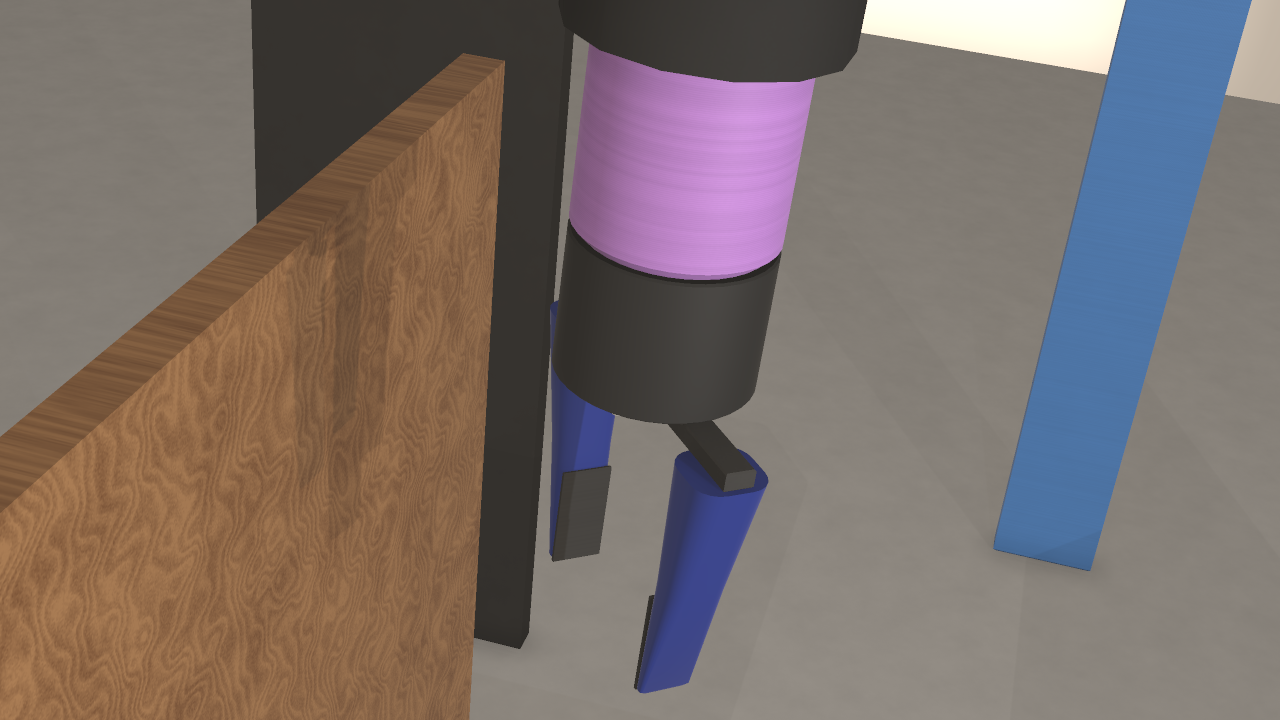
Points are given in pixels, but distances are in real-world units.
Could you work out the distance between point <689, 98> and point <511, 452>?
=> roughly 1.5 metres
Could you work out the distance between point <1140, 533> and point <520, 257>?
=> roughly 1.1 metres
Could you work out the distance between point <217, 198> and point <733, 601>?
=> roughly 1.4 metres
What's the depth of point <1140, 533> in this frame?
=> Roughly 2.4 metres.
